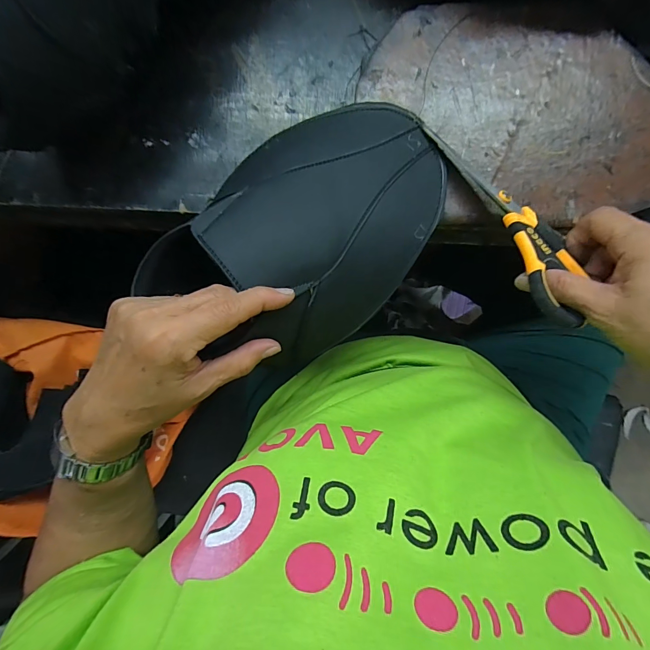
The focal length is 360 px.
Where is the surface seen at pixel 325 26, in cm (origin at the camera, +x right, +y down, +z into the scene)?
(0.1, -25.7, 30.7)

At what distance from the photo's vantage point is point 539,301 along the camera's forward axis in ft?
0.802

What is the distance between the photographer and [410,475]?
0.691 feet

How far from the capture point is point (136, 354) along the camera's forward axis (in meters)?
0.202

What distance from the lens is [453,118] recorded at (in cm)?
29.4

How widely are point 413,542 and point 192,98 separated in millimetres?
374

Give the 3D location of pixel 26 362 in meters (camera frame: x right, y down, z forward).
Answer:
(-0.413, 0.051, 0.492)

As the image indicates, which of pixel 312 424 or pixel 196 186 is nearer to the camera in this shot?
pixel 312 424

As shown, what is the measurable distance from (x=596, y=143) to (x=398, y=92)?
0.551 feet

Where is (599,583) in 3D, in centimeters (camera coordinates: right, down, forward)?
(11.5, 10.8, 15.3)

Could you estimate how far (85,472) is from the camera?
0.773 feet

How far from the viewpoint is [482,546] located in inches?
7.05

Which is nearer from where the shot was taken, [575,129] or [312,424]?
[312,424]

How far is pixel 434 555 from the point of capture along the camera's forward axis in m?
0.183

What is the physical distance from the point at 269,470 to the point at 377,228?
183 mm

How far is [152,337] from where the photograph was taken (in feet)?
0.650

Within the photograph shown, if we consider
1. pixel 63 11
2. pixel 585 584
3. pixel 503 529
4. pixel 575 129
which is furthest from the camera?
pixel 575 129

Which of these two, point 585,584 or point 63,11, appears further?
point 63,11

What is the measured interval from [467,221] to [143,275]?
25.8cm

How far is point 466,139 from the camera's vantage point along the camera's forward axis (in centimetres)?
29.5

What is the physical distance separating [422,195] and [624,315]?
0.155m

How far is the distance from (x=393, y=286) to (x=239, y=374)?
0.137m

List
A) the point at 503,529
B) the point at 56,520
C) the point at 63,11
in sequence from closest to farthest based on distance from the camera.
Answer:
the point at 503,529 → the point at 63,11 → the point at 56,520
